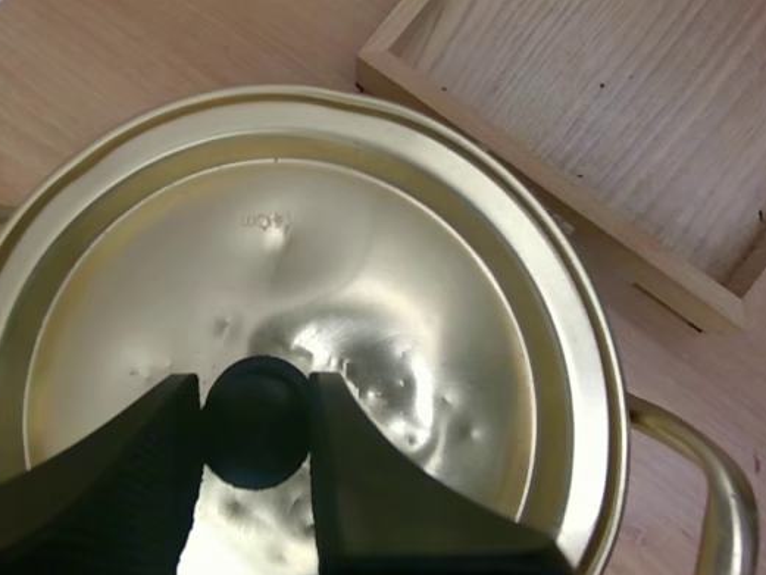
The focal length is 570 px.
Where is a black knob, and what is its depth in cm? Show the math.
Pixel: (256, 418)
Endpoints: (256, 356), (256, 490)
Size in pixels = 490 − 356 = 134 px
Real size ≈ 2.9 cm
Distance from the camera = focal length × real size ÷ size in pixels = 570 × 2.9 ÷ 134 = 12.3 cm
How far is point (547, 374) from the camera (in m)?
0.141
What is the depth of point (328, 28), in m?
0.231
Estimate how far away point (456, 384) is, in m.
0.141
